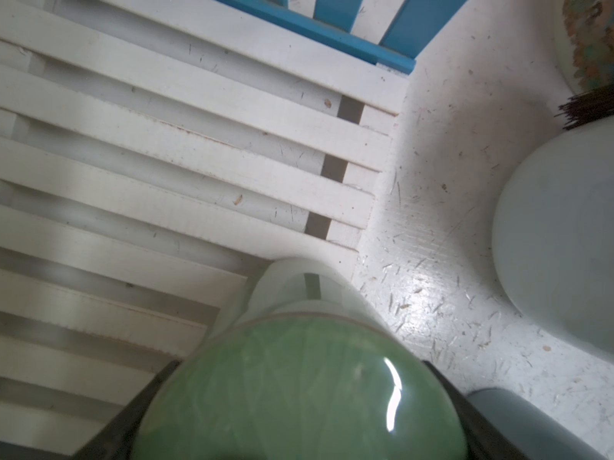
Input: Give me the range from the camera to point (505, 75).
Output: Roughly 16.6 centimeters
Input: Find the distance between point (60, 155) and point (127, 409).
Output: Roughly 13.1 centimeters
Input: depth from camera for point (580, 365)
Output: Roughly 18.6 centimeters
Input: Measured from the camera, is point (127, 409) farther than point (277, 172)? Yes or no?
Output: No
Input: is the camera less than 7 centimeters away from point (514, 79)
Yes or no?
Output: No
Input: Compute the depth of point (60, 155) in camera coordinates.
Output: Roughly 13.1 centimeters
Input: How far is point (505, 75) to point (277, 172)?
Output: Roughly 15.8 centimeters
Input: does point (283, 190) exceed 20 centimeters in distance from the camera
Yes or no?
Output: No
